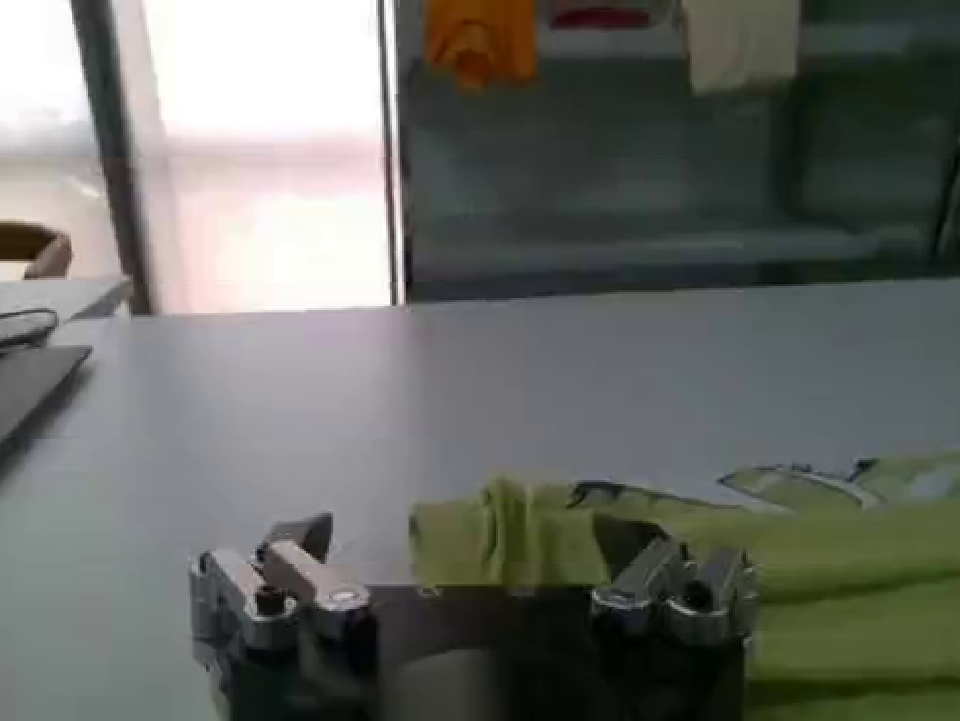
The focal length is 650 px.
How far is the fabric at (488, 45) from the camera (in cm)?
106.9
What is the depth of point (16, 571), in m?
0.268
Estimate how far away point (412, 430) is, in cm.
38.0
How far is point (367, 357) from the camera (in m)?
0.498
